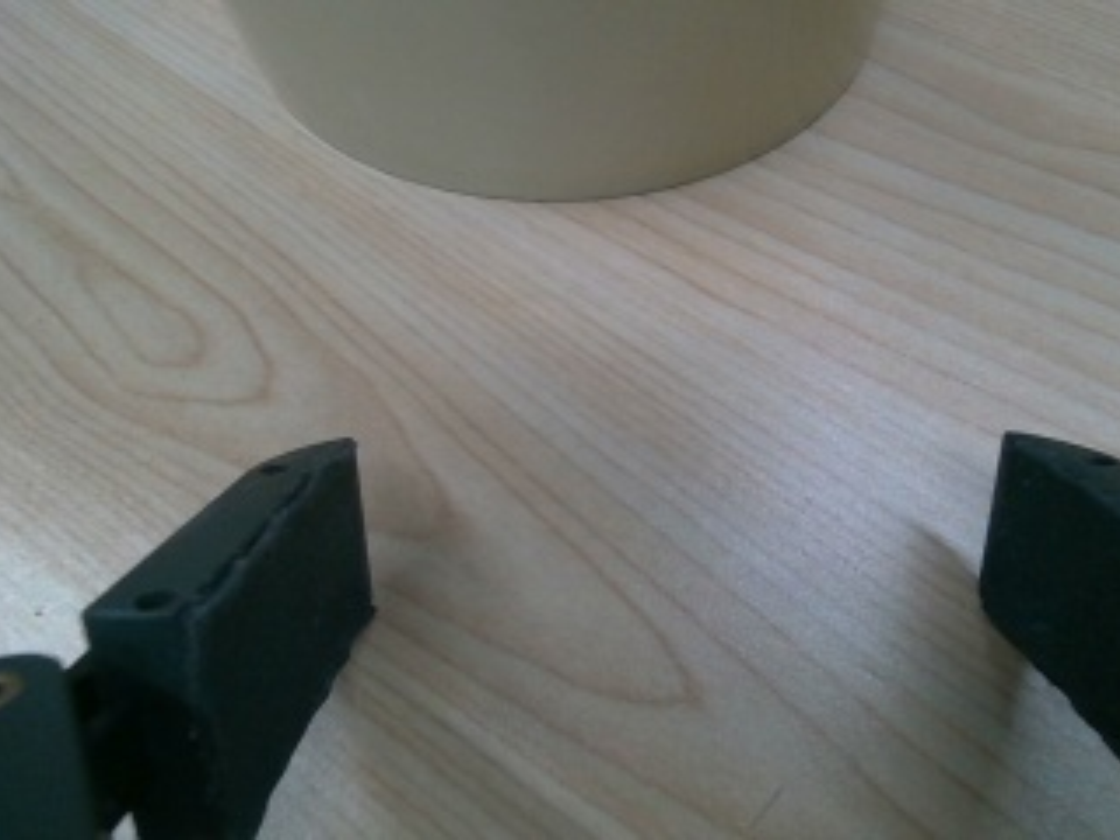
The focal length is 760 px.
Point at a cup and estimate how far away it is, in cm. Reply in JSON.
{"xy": [554, 99], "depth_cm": 11.6}
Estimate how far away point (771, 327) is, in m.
0.121
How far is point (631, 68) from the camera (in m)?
0.112
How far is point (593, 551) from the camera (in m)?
0.104
